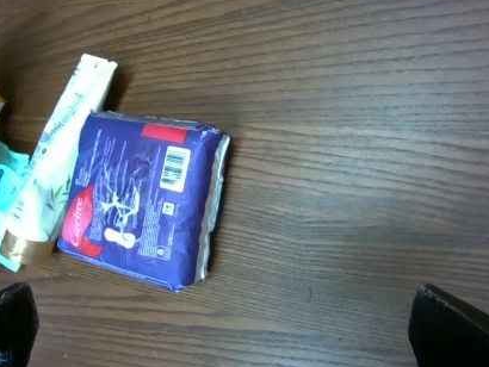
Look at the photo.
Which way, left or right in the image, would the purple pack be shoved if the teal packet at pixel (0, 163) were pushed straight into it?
right

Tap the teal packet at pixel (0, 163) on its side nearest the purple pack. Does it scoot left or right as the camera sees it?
left

